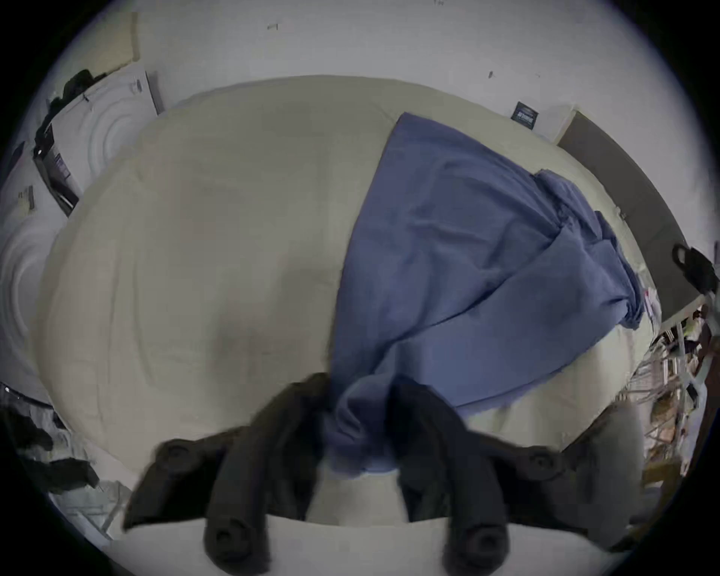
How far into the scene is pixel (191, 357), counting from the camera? The z-distance from the camera to pixel (191, 357) is 0.12 meters.
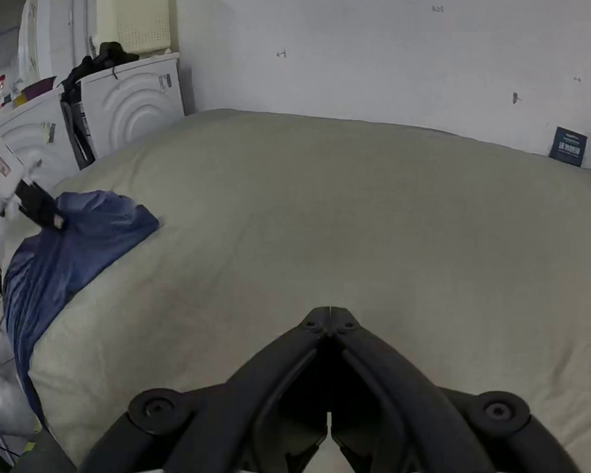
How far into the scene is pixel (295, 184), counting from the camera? The z-distance from the camera to pixel (295, 184) is 0.48 meters.
